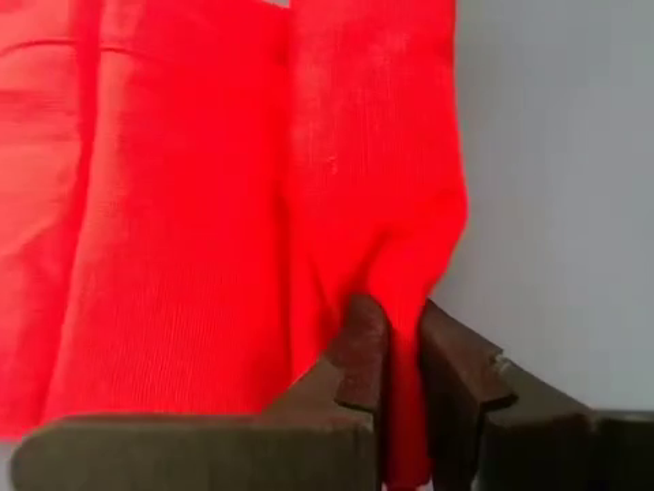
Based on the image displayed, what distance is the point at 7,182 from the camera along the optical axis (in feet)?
0.388

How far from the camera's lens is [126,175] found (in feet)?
0.374

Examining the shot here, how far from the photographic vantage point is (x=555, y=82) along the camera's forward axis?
0.137m

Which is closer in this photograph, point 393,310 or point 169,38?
point 393,310

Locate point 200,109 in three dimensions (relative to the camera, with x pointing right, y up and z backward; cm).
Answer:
(-3.4, 3.7, -12.2)

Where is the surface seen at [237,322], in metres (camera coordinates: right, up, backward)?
(-0.021, -0.019, -0.108)

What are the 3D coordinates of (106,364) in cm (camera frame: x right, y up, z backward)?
(-5.0, -2.7, -10.3)

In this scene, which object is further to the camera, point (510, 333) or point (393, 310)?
point (510, 333)

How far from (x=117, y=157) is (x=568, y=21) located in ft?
0.484

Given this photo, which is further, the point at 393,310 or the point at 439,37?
the point at 439,37

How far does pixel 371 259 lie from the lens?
0.335 ft

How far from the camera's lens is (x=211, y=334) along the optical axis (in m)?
0.106

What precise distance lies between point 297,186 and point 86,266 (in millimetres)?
54

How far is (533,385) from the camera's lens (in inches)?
2.49

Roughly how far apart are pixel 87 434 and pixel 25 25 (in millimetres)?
142

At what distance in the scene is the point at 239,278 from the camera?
0.111m

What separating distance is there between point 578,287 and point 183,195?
11.1 centimetres

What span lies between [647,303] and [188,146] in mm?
136

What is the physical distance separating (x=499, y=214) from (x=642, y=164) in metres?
0.053

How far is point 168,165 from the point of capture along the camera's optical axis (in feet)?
0.382

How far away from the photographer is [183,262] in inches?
4.35
